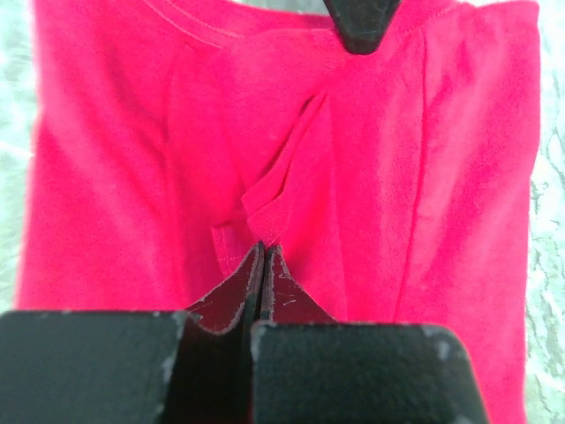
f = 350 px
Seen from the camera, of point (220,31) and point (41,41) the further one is point (220,31).
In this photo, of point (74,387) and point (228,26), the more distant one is point (228,26).
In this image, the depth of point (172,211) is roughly 6.2 inches.
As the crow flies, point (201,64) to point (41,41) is 2.7 inches.
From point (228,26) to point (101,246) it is 5.0 inches.
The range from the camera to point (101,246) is 6.2 inches.
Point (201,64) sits 6.9 inches from the camera.
